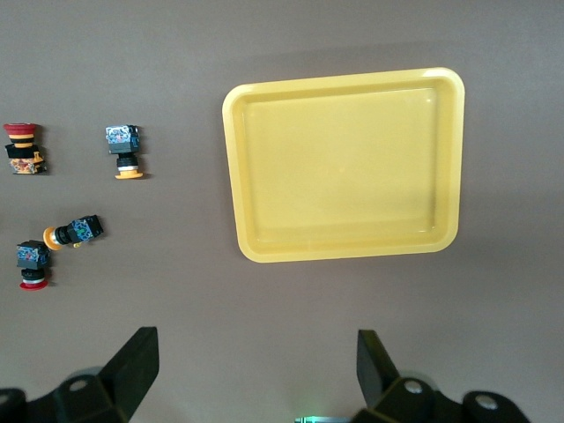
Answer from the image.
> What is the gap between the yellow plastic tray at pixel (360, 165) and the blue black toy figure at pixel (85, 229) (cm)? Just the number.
22
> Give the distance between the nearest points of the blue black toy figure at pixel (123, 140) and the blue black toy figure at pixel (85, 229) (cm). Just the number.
8
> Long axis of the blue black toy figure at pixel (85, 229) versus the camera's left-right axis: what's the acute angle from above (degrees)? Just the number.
18
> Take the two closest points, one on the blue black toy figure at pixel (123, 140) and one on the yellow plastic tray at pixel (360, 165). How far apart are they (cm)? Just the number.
13
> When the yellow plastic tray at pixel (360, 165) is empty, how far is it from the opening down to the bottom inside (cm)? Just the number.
3
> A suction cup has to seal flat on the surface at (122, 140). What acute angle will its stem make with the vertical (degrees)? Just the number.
7
